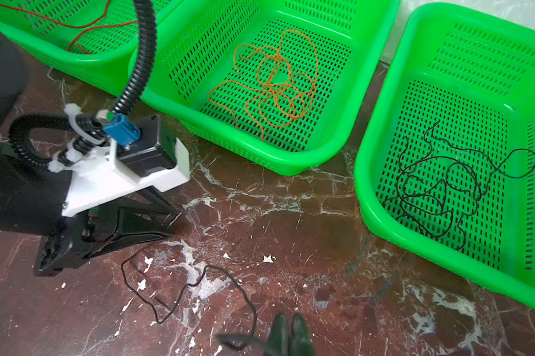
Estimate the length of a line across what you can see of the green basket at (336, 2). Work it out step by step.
Physical size ~ 25.9 cm
Edge pixels: (174, 12), (366, 87)
Size in pixels = sqrt((366 - 174)**2 + (87 - 12)**2) = 206 px
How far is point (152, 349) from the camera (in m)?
0.25
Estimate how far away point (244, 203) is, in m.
0.32
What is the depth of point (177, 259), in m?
0.29
